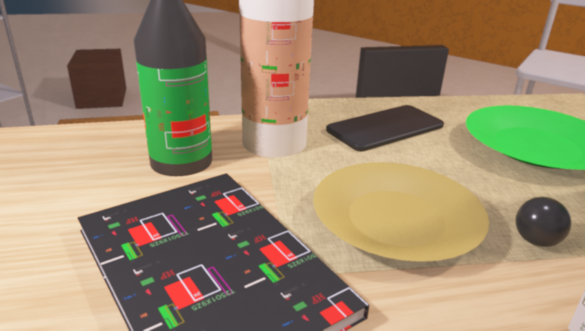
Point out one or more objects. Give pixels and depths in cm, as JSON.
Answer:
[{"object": "book", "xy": [214, 265], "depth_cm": 36.3}, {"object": "plate", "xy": [531, 135], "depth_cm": 60.5}, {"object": "phone", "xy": [383, 127], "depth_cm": 60.2}]

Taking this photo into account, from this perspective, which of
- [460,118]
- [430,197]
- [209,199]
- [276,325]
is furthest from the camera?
[460,118]

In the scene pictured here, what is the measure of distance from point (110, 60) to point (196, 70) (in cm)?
232.7

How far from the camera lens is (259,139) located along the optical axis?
0.535 m

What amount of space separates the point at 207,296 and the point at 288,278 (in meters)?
0.059

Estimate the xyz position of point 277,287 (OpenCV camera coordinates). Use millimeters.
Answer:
(-11, 87, 344)

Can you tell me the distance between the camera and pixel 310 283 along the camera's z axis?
0.349m

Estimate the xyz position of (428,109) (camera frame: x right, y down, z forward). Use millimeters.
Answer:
(192, -79, 679)

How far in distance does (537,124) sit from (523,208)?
0.264m

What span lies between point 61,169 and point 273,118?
0.750 ft

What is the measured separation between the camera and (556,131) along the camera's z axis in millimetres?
614

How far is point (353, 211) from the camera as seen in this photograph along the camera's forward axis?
0.448 m

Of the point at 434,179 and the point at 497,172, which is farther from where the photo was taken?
the point at 497,172

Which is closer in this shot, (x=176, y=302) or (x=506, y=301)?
(x=176, y=302)

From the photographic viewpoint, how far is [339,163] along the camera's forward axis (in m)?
0.535

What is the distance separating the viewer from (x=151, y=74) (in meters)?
0.447

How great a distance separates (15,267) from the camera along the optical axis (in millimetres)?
375

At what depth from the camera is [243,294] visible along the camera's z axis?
13.30 inches
